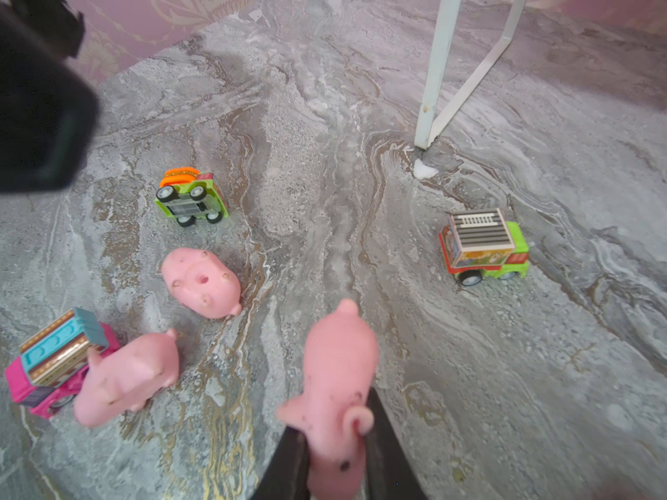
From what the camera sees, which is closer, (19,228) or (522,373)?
(522,373)

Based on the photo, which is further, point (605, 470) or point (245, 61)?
point (245, 61)

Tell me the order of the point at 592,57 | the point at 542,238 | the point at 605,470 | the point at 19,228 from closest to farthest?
the point at 605,470, the point at 542,238, the point at 19,228, the point at 592,57

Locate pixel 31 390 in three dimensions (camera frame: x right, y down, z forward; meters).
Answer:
(-0.152, 0.066, 0.142)

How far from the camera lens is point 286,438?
0.074 metres

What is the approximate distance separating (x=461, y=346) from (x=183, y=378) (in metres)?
0.162

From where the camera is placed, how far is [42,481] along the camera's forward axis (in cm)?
14.5

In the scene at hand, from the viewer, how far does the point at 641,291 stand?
0.168 metres

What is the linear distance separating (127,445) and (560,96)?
0.414 metres

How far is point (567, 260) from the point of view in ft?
0.597

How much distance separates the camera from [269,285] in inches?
7.43

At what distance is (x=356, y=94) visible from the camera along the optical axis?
11.36 inches

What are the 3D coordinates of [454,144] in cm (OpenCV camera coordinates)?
(10.5, -8.5, 24.1)

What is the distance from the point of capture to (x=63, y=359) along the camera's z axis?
5.61 inches

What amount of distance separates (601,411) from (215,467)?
195 mm

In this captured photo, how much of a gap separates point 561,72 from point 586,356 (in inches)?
10.76

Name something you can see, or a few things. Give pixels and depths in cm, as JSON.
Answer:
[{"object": "pink pig", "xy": [339, 368], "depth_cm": 8.5}]

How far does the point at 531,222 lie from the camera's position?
0.197 metres
